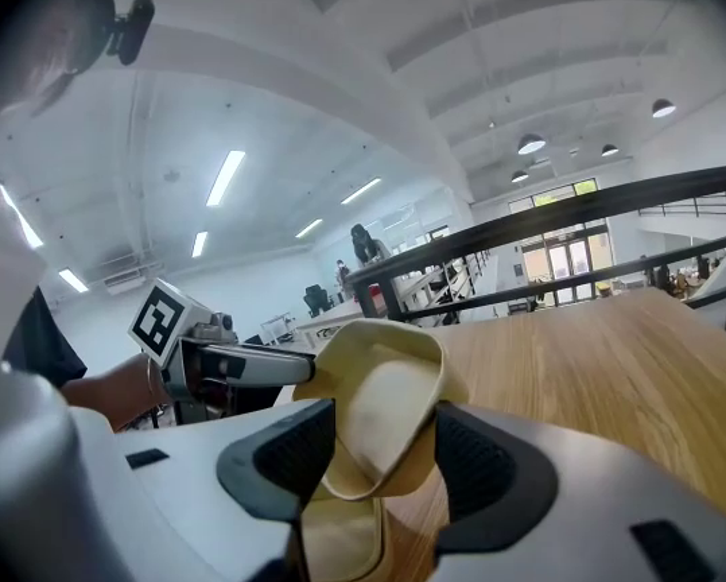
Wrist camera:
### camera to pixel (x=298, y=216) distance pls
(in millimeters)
The camera is 6004 millimeters from pixel (x=298, y=216).

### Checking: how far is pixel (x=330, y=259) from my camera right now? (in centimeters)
The depth is 683.7 centimeters.

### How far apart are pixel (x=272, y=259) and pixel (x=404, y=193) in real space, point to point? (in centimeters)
Close to 443.3 centimeters.

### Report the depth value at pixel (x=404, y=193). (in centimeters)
Depth: 531.6 centimeters.

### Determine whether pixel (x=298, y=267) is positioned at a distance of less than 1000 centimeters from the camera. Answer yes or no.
Yes

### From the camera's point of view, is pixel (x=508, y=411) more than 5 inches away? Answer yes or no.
Yes

